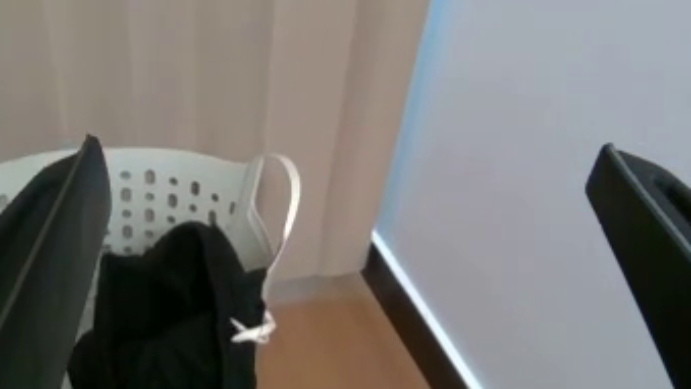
The photo places the surface at x=563, y=25 at a depth of 73.5 cm.
The camera depth at the surface at x=520, y=337 is 87.5 cm.
The surface at x=520, y=351 appears at a camera distance of 87.9 cm.
From the viewpoint of this photo, the surface at x=319, y=292 is 122.3 cm away.
